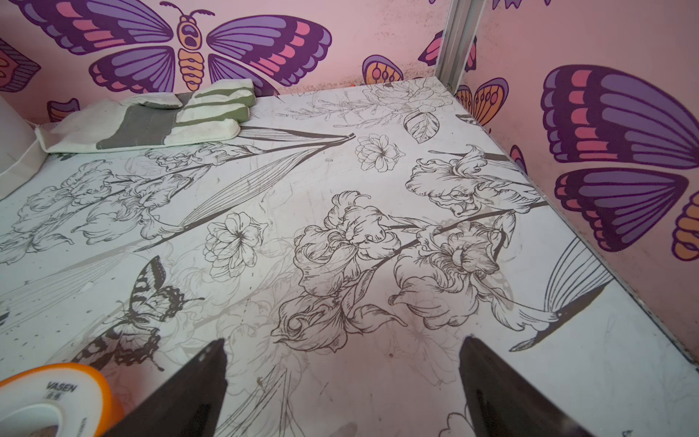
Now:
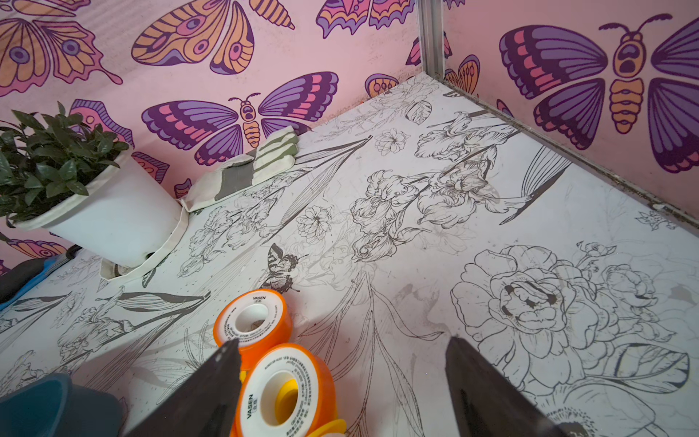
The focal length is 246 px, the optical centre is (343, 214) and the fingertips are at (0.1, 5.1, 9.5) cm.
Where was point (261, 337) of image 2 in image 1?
out of view
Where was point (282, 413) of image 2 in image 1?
out of view
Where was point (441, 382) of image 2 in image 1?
out of view
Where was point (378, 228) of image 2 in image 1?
[327, 288]
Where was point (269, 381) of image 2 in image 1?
out of view
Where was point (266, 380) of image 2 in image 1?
out of view
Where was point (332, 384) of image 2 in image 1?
out of view
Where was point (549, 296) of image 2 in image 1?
out of view
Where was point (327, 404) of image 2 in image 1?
out of view
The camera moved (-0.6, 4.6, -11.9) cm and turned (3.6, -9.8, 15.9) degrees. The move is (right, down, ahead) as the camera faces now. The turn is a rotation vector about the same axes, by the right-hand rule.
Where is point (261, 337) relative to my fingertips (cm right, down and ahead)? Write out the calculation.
Same point in image 1: out of view, so can't triangulate
Estimated depth ≈ 22.5 cm
Right of the camera ≈ -7.5 cm
Down from the camera ≈ 10.5 cm
From the fingertips = (right, down, depth) - fingertips = (-7.5, 10.5, 22.5) - (0.1, 5.1, 9.5) = (-7.6, 5.4, 13.0) cm
If I closed now, would that point be between the fingertips? no
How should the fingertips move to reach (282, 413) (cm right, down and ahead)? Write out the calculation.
Same point in image 1: out of view, so can't triangulate
Estimated depth ≈ 20.0 cm
Right of the camera ≈ -5.0 cm
Down from the camera ≈ 15.1 cm
From the fingertips = (right, down, depth) - fingertips = (-5.0, 15.1, 20.0) - (0.1, 5.1, 9.5) = (-5.1, 10.0, 10.5) cm
If I closed now, would that point be between the fingertips? no
